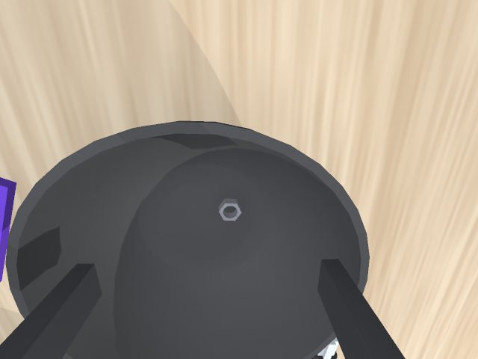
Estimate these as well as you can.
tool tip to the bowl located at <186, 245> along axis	1.6 inches
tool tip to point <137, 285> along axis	1.1 inches
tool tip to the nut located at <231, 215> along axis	1.5 inches
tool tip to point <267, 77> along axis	1.6 inches
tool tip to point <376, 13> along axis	1.7 inches
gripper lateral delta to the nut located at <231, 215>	Right: 0.3 inches
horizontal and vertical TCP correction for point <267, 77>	Right: 0.9 inches, up: 2.7 inches
